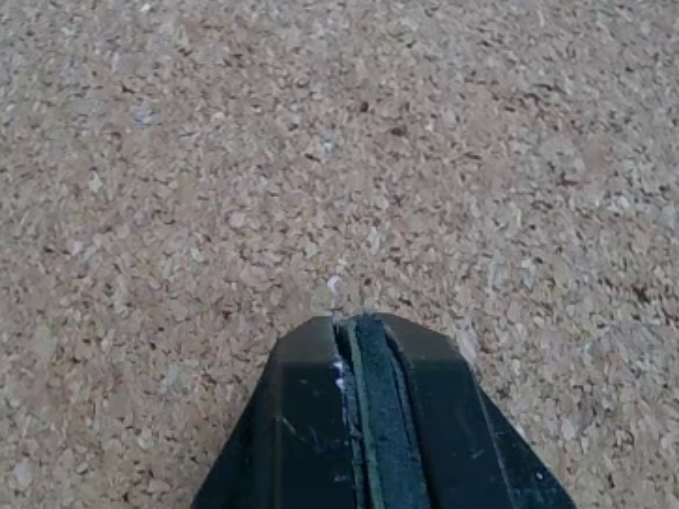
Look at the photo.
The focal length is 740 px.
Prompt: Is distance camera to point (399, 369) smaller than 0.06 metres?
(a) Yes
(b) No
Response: b

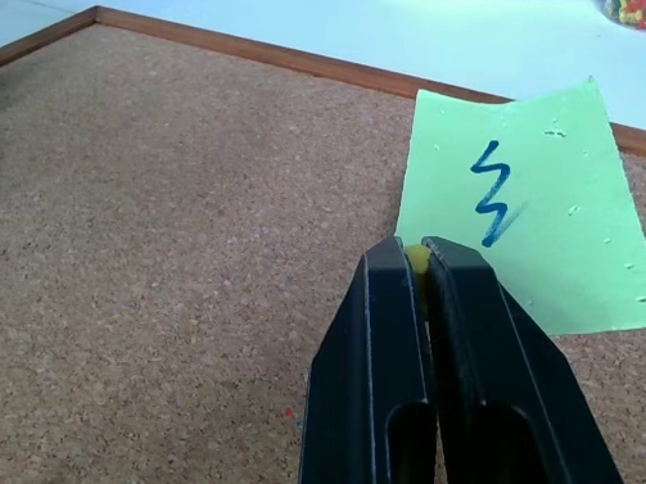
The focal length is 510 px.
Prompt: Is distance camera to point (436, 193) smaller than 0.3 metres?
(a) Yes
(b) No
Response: a

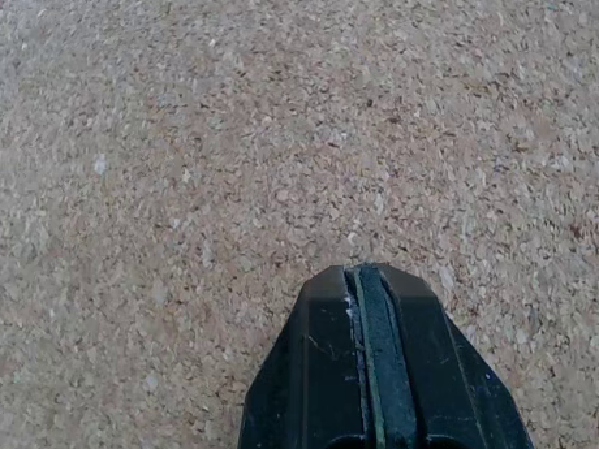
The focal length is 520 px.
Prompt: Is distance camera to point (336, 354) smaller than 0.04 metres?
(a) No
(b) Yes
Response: a

